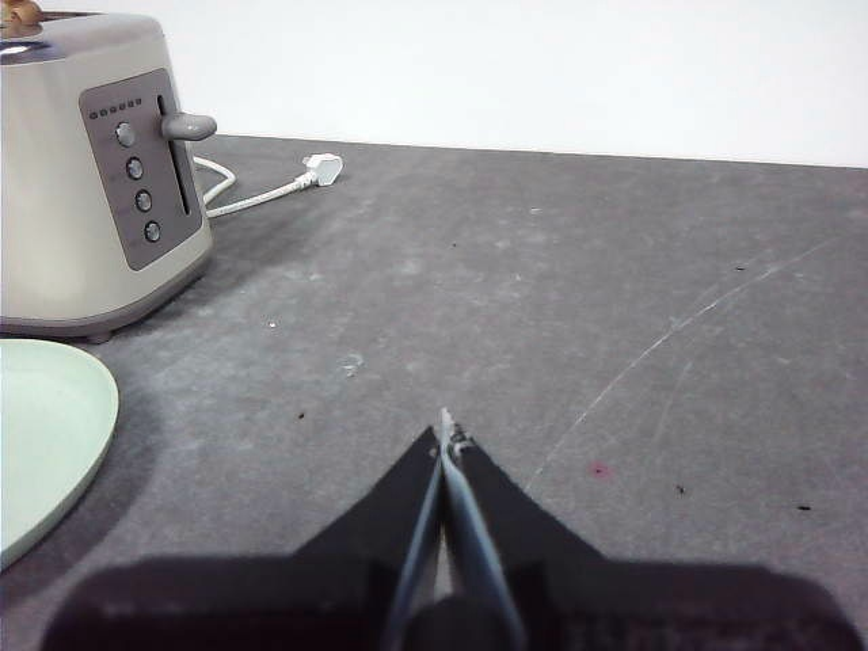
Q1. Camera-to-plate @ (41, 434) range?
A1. That's 30.8 centimetres.

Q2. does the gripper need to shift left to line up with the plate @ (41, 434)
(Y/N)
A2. Y

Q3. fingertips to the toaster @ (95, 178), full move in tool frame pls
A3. 20.0 centimetres left, 2.2 centimetres up and 24.4 centimetres forward to get there.

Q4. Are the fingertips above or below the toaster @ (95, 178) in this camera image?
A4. In the camera image, the fingertips are below the toaster @ (95, 178).

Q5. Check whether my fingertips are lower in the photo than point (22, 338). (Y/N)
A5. Y.

